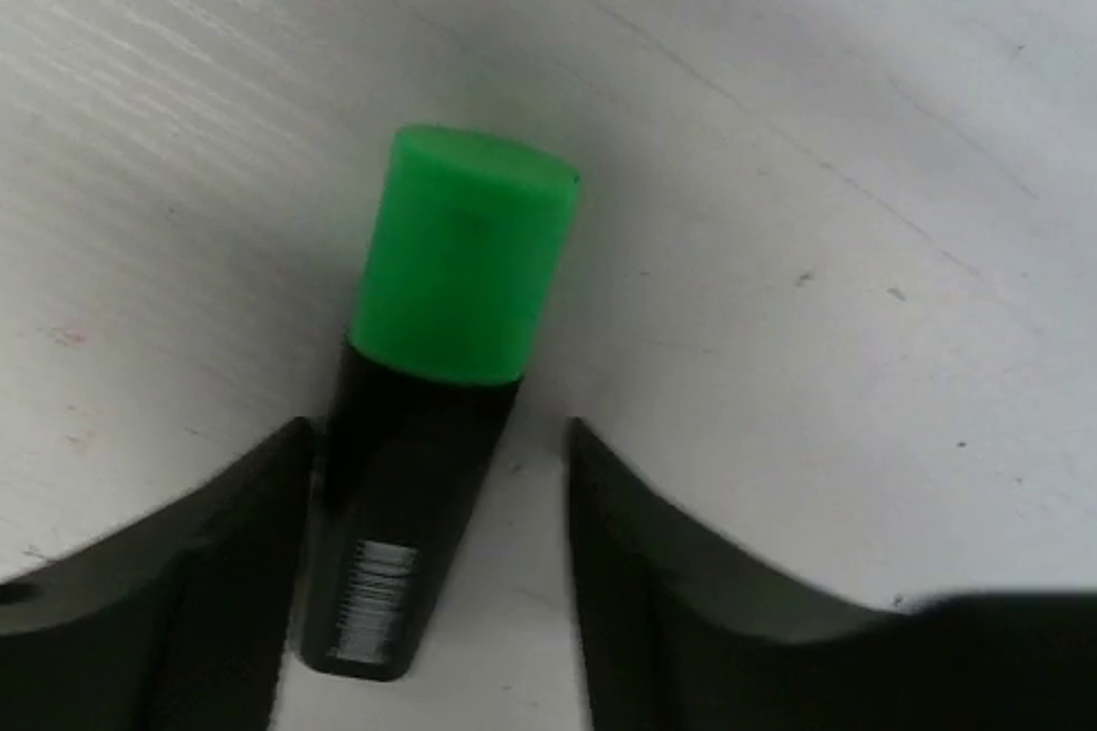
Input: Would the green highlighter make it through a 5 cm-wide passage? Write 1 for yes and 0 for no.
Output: 1
